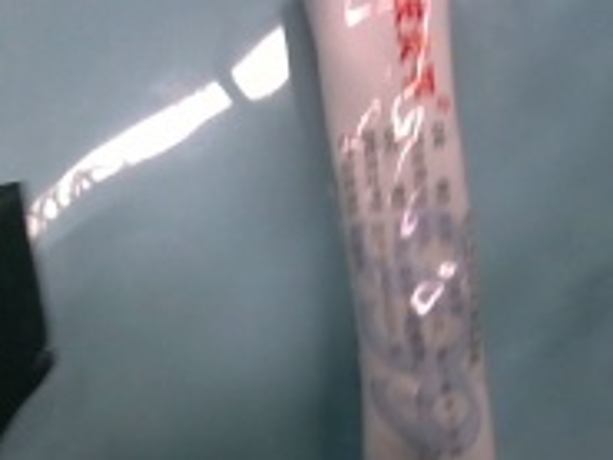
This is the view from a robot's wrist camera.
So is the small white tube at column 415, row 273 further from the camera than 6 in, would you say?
no
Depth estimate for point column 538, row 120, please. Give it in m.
0.116 m
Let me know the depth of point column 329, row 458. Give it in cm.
10.9 cm
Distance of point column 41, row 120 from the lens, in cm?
11.1 cm
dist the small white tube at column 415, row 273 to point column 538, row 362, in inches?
1.4 in
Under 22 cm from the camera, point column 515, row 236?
yes
